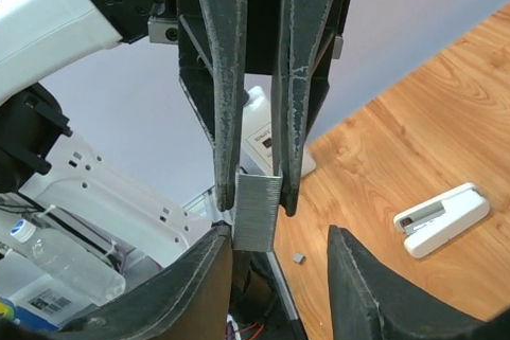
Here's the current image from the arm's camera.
Should the TCP slide left or right to align with the stapler @ (434, 221)?
right

Along the line the hand is pointing, how far ahead of the fingertips does the stapler @ (434, 221) lie (inches)?
8.6

